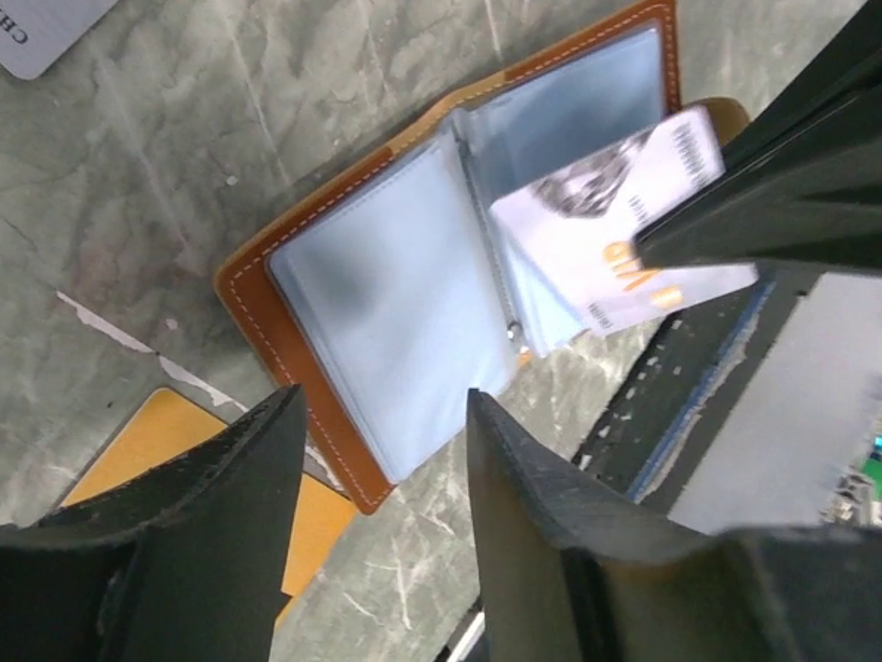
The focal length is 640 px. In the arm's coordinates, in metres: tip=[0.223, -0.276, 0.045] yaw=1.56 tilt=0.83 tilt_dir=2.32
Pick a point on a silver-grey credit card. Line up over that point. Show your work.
Silver-grey credit card: at (27, 9)
Where the gripper would land: (320, 362)
Error right in the image ≈ -0.055 m
Error up in the image ≈ 0.081 m
Image right, in the arm's axes = (cos(yaw), sin(yaw)) = (cos(1.56), sin(1.56)) = (0.011, 1.000)
Image up, in the arm's axes = (-sin(yaw), cos(yaw)) = (-1.000, 0.011)
Move = error right · image right + error up · image up = -0.055 · (0.011, 1.000) + 0.081 · (-1.000, 0.011) = (-0.082, -0.054) m
Goal = tip + move = (0.223, -0.276) + (-0.082, -0.054) = (0.141, -0.330) m
Length of the move = √((-0.082)² + (-0.054)²) = 0.098 m
Lined up before moving (within 0.02 m)? 0.098 ≥ 0.02, so no
